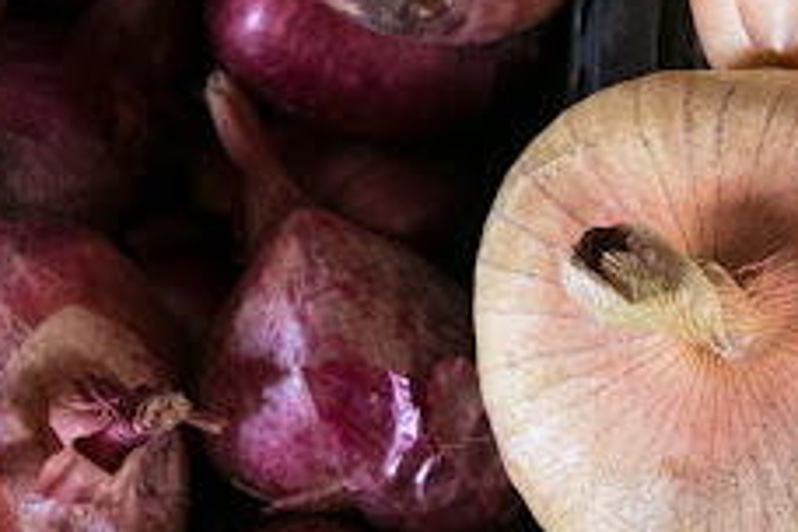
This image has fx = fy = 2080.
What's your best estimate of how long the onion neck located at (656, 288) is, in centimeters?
approx. 3.0 cm
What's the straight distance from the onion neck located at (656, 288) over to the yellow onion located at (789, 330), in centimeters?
approx. 3.9 cm
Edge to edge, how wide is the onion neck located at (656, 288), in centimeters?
approx. 1.4 cm
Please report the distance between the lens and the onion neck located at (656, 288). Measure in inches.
approx. 12.2 in
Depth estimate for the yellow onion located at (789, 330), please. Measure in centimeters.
approx. 33.8 cm
